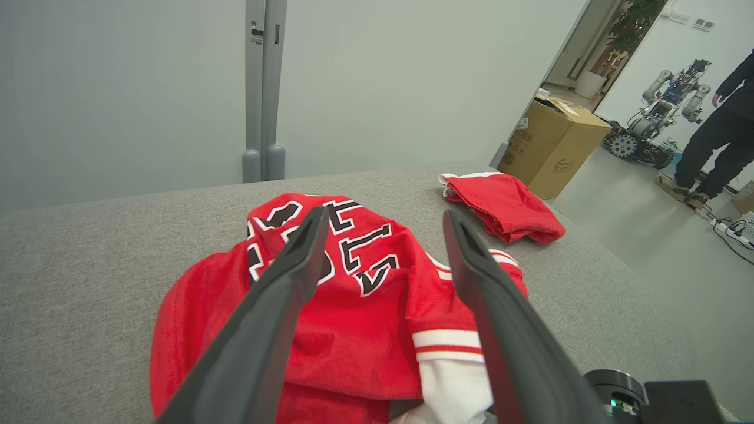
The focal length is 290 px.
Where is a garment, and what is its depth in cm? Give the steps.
Pixel: (514, 212)
Endpoints: (464, 175), (549, 242)
Size in pixels = √((549 - 464)² + (242 - 175)²) = 108 px
Real size ≈ 15.6 cm
Depth = focal length · real size / size in pixels = 290 · 15.6 / 108 = 41.9 cm
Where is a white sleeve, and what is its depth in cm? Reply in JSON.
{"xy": [456, 392], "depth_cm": 15.7}
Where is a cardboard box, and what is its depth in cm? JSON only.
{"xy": [551, 146], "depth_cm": 110.5}
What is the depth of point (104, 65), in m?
0.424
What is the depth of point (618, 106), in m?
3.228
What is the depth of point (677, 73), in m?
2.482
